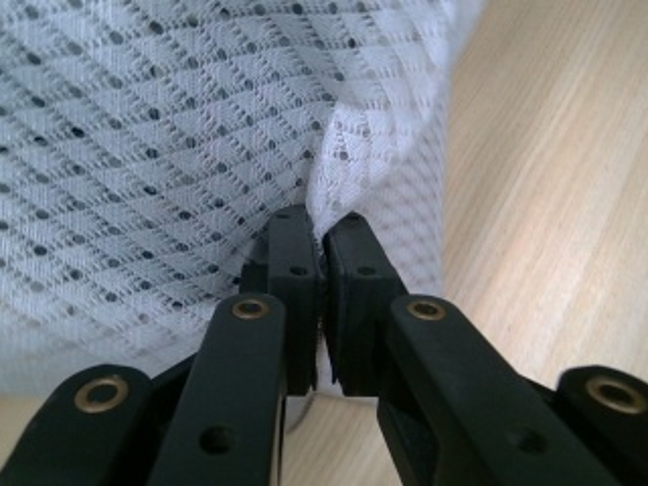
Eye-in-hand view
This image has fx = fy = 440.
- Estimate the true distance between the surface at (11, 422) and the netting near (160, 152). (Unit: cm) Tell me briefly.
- 11.7 cm
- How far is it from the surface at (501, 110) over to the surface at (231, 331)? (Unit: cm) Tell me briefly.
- 16.2 cm or so.
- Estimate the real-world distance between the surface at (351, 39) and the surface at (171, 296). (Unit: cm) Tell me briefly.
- About 7.1 cm apart.
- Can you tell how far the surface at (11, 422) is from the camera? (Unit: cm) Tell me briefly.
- About 13.6 cm from the camera.
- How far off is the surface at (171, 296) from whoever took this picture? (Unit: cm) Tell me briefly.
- It's 9.9 cm away.
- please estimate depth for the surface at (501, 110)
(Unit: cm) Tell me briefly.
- About 18.6 cm from the camera.
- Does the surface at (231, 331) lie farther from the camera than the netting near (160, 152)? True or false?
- false
